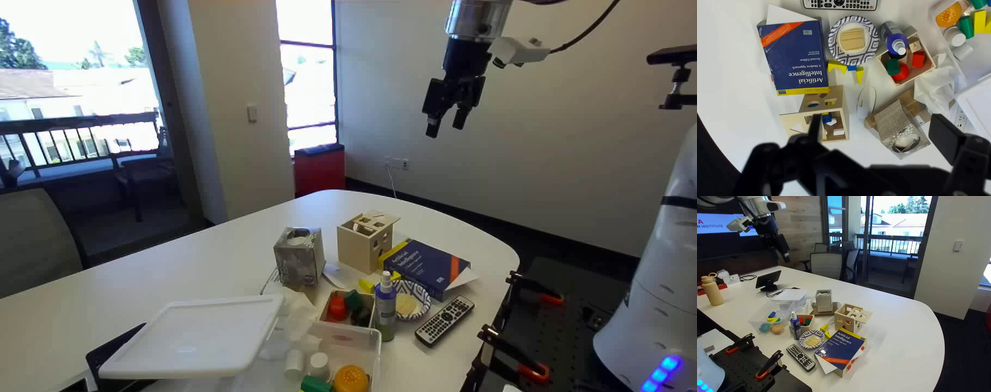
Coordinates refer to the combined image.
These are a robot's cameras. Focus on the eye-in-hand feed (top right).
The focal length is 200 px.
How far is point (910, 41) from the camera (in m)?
0.603
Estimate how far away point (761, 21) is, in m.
0.613
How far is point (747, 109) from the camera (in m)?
0.815
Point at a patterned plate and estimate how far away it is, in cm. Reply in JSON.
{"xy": [836, 49], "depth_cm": 62.9}
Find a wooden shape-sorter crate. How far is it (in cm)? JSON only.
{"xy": [825, 101], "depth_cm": 64.9}
